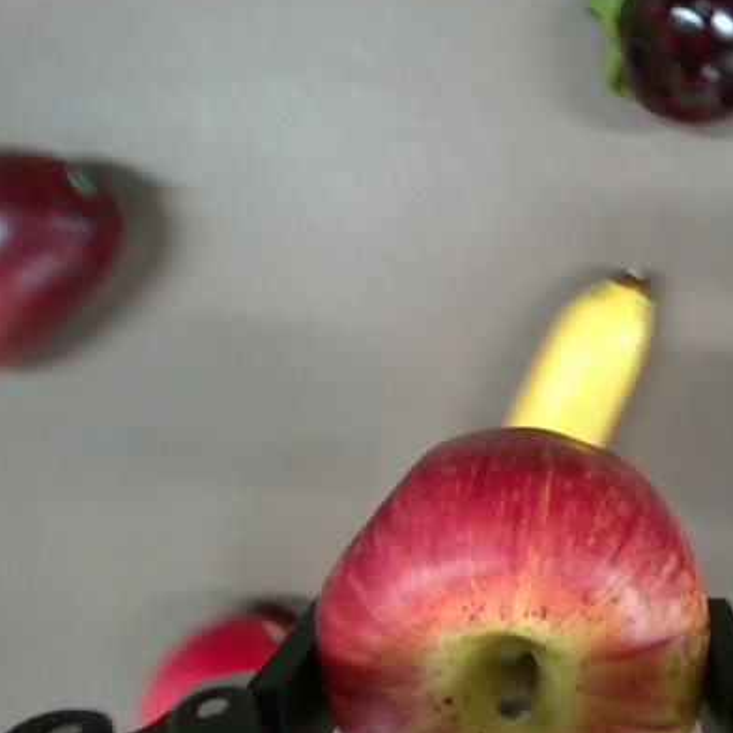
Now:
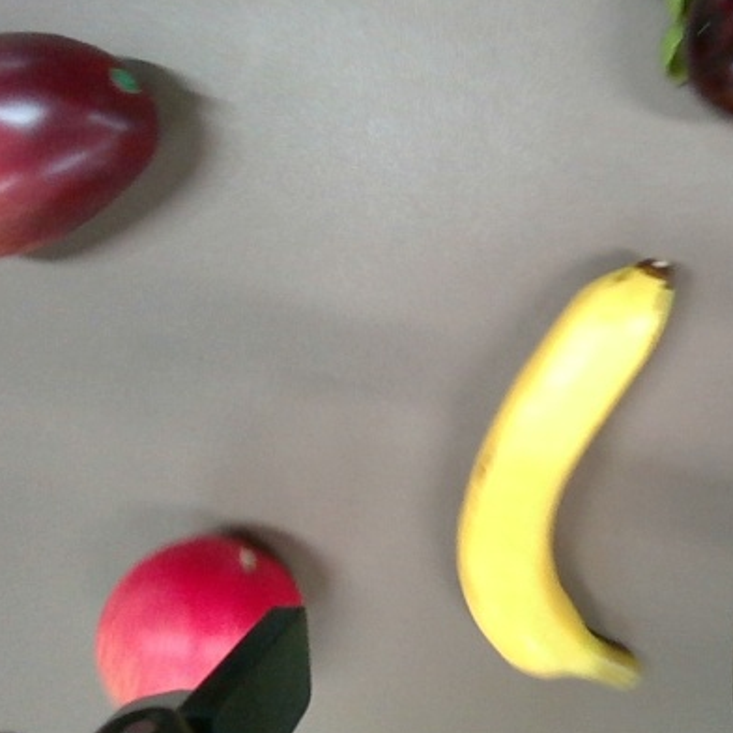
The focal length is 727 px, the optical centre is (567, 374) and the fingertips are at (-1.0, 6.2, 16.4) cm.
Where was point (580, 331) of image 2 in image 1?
[570, 352]
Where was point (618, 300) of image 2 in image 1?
[601, 316]
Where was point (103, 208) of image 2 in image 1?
[78, 308]
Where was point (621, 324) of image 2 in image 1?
[608, 339]
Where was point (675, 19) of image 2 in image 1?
[611, 37]
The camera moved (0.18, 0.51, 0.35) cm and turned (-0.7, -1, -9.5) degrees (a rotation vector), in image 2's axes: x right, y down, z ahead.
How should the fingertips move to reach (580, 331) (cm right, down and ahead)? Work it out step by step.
Match in image 1: (570, 352)
Lens distortion: small
With the camera's turn undone = (570, 352) rotated by (0.7, 1, 9.5) degrees = (587, 345)
Parallax in y = 345 - 331 = 14 px
Pixels from centre = 345 - 374 = -29 px
Depth = (focal length × move down - pixels from centre × move ahead) / parallax = (727 × 0.51 - (-29) × 0.35) / 14 = (370.77 - (-10.15)) / 14 = 380.92 / 14 = 27.2 cm
Right of the camera = (x - centre x) × depth / focal length = (580 - 567) × 27.2 / 727 = 0.5 cm
Down from the camera = (y - centre y) × depth / focal length = (331 - 374) × 27.2 / 727 = -1.6 cm
From the fingertips = (right, down, depth) - fingertips = (0.5, -1.6, 27.2) - (-1.0, 6.2, 16.4) = (1.5, -7.8, 10.8) cm
If I closed now, would that point be between the fingertips? no
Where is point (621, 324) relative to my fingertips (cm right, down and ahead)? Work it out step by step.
Match in image 1: (608, 339)
Lens distortion: small
With the camera's turn undone = (608, 339) rotated by (0.7, 1, 9.5) degrees = (627, 338)
Parallax in y = 338 - 324 = 14 px
Pixels from centre = 338 - 374 = -36 px
Depth = (focal length × move down - pixels from centre × move ahead) / parallax = (727 × 0.51 - (-36) × 0.35) / 14 = (370.77 - (-12.6)) / 14 = 383.37 / 14 = 27.4 cm
Right of the camera = (x - centre x) × depth / focal length = (621 - 567) × 27.4 / 727 = 2.0 cm
Down from the camera = (y - centre y) × depth / focal length = (324 - 374) × 27.4 / 727 = -1.9 cm
From the fingertips = (right, down, depth) - fingertips = (2.0, -1.9, 27.4) - (-1.0, 6.2, 16.4) = (3.0, -8.1, 11.0) cm
If I closed now, would that point be between the fingertips? no
